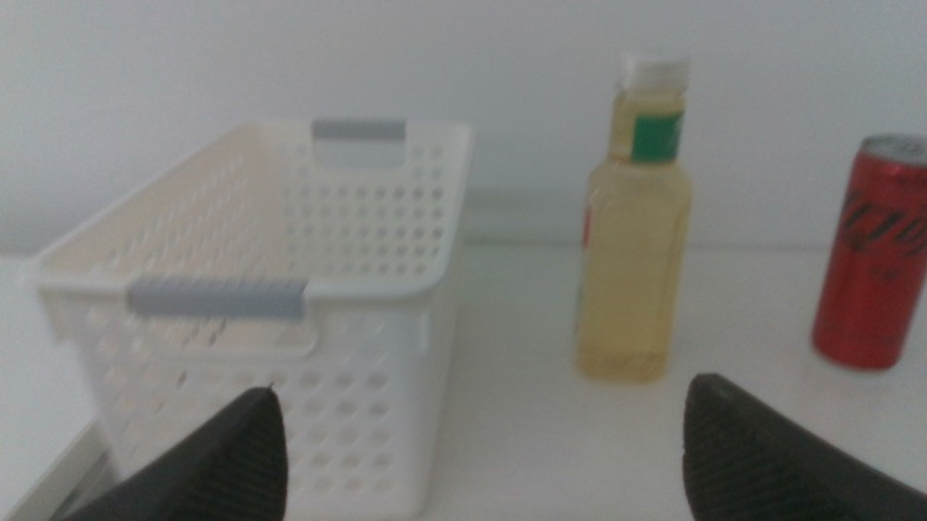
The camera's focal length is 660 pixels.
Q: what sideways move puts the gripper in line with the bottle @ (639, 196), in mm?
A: 99 millimetres right
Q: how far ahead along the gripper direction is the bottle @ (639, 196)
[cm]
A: 27.0 centimetres
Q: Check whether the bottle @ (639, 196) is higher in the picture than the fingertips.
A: yes
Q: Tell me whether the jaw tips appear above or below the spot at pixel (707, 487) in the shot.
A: above
